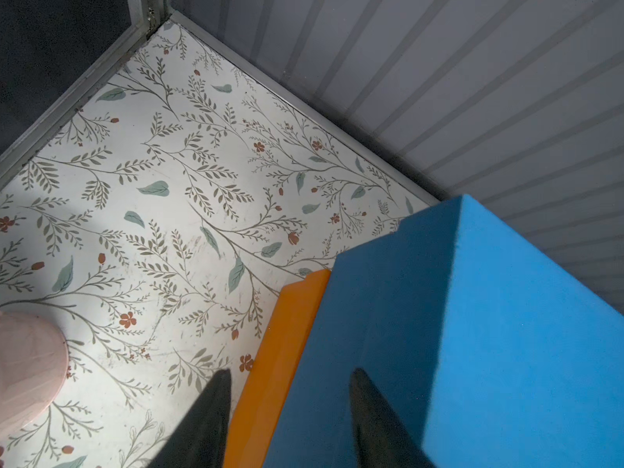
Does the TCP fall short of the orange box at x=278, y=365 after 5 inches along its heading? (Y/N)
N
How big is the sideways gap from the hand to the orange box at x=278, y=365, and which way?
left: 0.3 inches
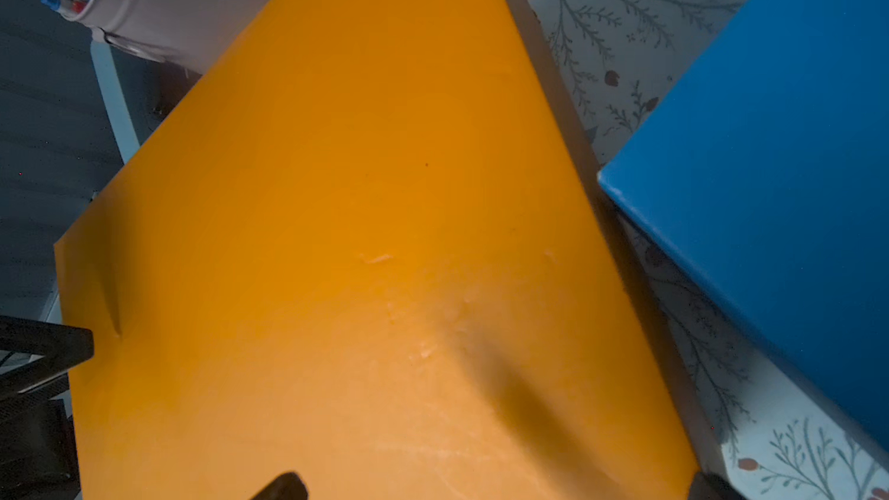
How big is the sideways gap from the hand to the blue shoebox at x=874, y=199, and which way?
right: 3.1 inches
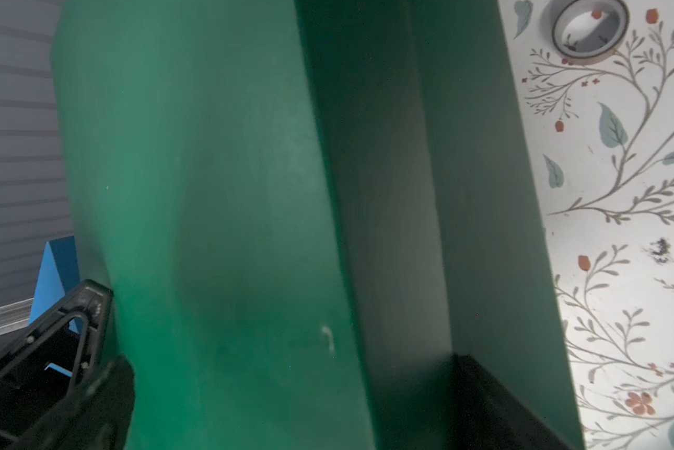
How big is the sideways gap from the hand to the box at x=219, y=141, and which way?
left: 0.8 inches
